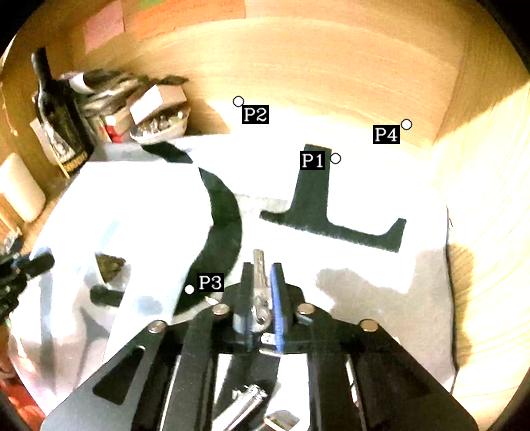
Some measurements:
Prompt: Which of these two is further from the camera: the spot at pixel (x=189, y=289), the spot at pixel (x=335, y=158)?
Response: The more distant is the spot at pixel (x=335, y=158).

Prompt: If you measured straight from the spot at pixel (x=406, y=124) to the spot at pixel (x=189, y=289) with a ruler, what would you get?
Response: Looks like 36.2 centimetres.

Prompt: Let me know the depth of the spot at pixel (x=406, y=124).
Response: That's 22.9 centimetres.

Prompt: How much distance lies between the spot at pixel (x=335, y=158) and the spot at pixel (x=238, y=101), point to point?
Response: About 18.0 centimetres apart.

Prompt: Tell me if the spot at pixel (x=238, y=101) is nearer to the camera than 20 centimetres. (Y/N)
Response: N

